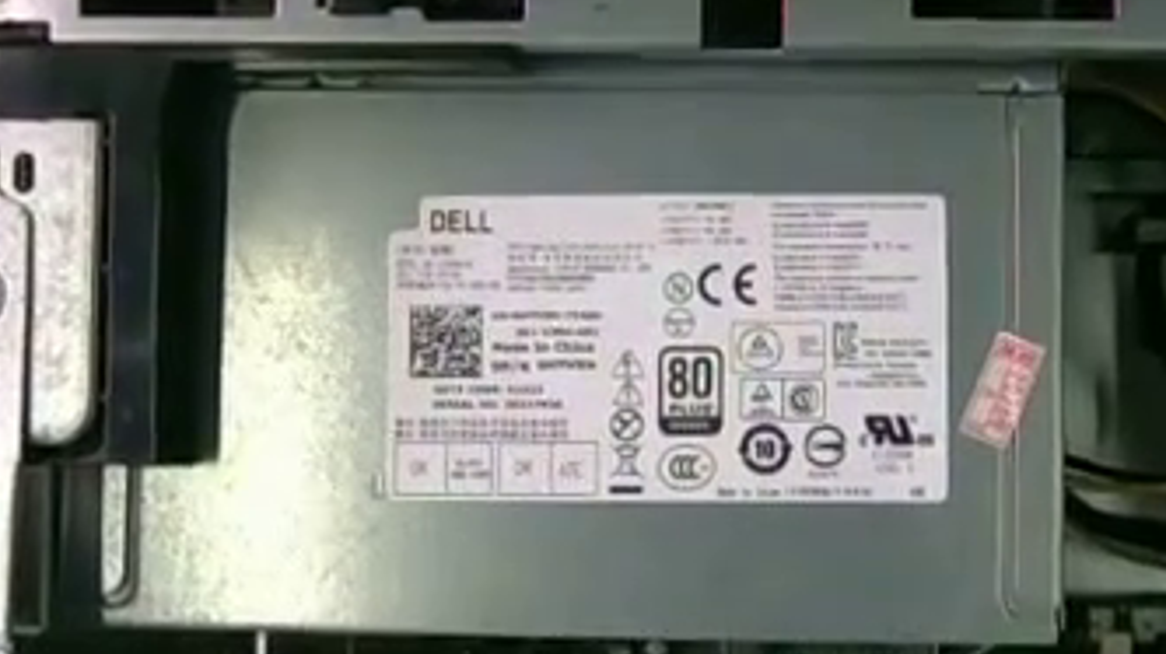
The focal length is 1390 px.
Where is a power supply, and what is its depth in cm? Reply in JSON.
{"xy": [653, 354], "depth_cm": 19.2}
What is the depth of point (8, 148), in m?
0.182
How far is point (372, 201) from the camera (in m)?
0.193
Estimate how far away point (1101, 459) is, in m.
0.341
